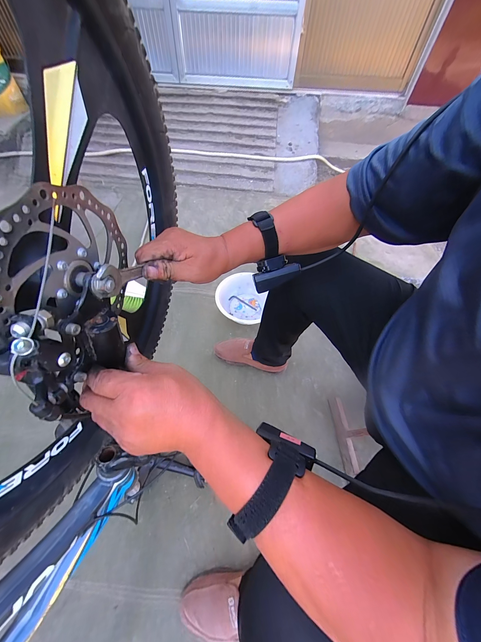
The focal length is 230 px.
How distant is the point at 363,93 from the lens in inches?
61.84

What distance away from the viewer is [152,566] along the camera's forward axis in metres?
0.55

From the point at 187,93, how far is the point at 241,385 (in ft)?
6.96

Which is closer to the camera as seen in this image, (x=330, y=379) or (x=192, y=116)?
(x=330, y=379)

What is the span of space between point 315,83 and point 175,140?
1.09 m

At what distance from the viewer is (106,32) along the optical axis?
0.703 feet

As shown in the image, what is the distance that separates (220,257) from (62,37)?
0.737 feet

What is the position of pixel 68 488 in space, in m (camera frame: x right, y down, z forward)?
(-0.208, 0.203, 0.283)

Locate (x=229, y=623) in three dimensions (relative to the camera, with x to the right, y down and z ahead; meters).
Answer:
(-0.023, 0.605, 0.471)

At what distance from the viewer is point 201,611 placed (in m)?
0.49

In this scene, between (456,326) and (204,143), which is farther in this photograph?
(204,143)

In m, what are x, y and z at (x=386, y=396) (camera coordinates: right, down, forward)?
(0.182, 0.094, 0.292)

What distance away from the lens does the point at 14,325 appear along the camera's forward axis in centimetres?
15.6

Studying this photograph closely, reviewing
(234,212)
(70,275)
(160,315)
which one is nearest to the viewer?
(70,275)

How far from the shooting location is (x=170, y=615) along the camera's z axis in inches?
19.98

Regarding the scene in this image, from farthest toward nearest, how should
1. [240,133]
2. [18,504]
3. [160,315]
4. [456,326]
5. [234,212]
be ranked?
[240,133]
[234,212]
[160,315]
[18,504]
[456,326]

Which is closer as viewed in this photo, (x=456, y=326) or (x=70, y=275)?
(x=456, y=326)

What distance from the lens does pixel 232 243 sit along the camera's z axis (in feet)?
1.03

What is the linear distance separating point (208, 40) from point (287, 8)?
602mm

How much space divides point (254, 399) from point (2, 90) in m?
2.66

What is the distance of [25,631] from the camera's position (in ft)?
1.16

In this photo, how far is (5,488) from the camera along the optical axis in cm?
22.4

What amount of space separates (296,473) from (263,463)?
31mm
